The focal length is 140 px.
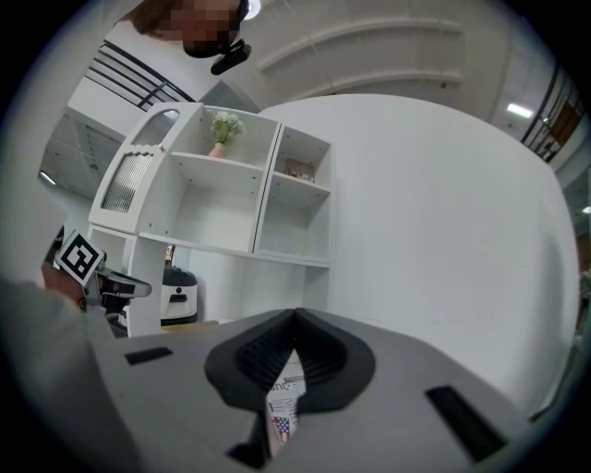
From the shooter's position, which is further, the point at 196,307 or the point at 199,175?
the point at 196,307

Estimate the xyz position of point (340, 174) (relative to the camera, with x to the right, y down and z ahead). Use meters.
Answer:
(0.285, -0.405, 0.832)

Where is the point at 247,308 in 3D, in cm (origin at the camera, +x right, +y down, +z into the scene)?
(-35.1, 52.0, 92.4)

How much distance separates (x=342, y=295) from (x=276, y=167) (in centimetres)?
78.3

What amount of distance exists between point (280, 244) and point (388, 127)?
3.617 feet

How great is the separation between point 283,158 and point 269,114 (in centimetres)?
163.8

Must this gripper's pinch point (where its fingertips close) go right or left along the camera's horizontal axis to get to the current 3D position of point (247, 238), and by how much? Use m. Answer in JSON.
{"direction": "left", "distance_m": 0.226}

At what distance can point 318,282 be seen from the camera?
1.858 ft

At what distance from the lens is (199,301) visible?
118.1 cm

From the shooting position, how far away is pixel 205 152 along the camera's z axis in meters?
0.620

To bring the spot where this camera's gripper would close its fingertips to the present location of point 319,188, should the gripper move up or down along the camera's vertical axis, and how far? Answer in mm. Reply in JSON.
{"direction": "up", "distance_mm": 253}

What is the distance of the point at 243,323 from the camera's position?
0.258 feet

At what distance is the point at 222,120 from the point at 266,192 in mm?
396

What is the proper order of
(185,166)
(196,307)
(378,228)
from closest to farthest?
(185,166) < (378,228) < (196,307)

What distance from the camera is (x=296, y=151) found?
0.703m

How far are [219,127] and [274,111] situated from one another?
1.742m

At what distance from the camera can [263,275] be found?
918 mm

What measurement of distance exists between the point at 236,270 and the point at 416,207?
1265 mm

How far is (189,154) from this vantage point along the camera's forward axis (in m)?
0.400

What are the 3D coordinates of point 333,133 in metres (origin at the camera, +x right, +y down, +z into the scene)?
(0.302, -0.828, 0.946)

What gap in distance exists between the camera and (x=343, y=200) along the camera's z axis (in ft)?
2.566

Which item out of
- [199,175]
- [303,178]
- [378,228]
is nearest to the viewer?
[199,175]

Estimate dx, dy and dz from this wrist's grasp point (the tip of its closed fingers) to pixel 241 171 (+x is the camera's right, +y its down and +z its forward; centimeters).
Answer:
(-20.5, -30.7, 38.5)

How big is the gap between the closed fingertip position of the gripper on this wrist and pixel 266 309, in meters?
0.873

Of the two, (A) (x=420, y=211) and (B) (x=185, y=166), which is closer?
(B) (x=185, y=166)

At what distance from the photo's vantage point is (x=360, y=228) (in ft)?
2.301

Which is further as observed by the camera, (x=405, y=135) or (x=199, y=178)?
(x=405, y=135)
